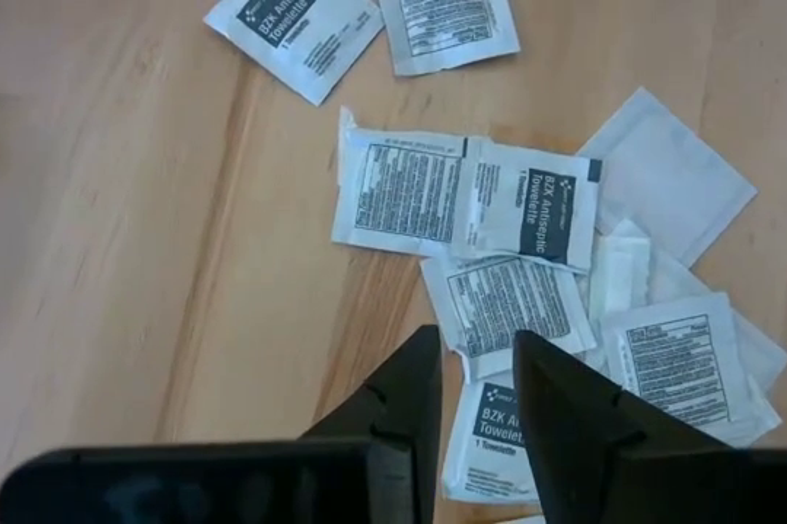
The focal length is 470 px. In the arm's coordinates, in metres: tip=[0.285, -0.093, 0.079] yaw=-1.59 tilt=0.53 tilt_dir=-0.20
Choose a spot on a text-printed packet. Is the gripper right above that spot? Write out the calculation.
Text-printed packet: pixel (402, 191)
Going straight down, the gripper lands at: (446, 348)
Offset right in the image: about -0.018 m
Offset up in the image: about 0.061 m
Image right, in the arm's axes = (cos(yaw), sin(yaw)) = (cos(-1.59), sin(-1.59)) = (-0.019, -1.000)
Image up, in the arm's axes = (-sin(yaw), cos(yaw)) = (1.000, -0.019)
Move = offset right * image right + offset up * image up = -0.018 * (-0.019, -1.000) + 0.061 * (1.000, -0.019) = (0.061, 0.017) m
Goal = tip + move = (0.285, -0.093) + (0.061, 0.017) = (0.346, -0.076) m
Length of the move = sqrt(0.061^2 + 0.017^2) = 0.063 m
Lined up (within 0.02 m)? 0.063 >= 0.02, so no
